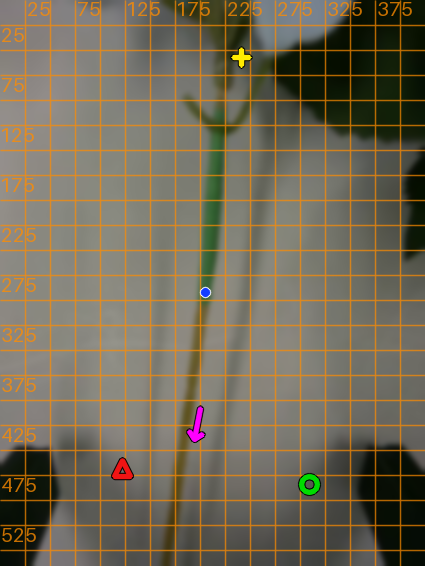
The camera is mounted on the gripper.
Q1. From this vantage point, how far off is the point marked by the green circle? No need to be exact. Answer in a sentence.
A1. In this image, the depth of the point marked by the green circle is roughly 0.11 m.

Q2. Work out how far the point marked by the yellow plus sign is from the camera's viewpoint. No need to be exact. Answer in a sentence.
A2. The depth at the point marked by the yellow plus sign is 0.12 m.

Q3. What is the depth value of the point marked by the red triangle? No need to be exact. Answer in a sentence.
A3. The point marked by the red triangle has a depth from the camera of 0.11 m.

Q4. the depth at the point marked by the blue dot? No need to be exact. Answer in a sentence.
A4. Looking through the camera, the point marked by the blue dot is about 0.11 m away.

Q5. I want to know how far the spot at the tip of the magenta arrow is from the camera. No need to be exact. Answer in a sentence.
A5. By my estimate, the spot at the tip of the magenta arrow is 0.11 m from the camera.

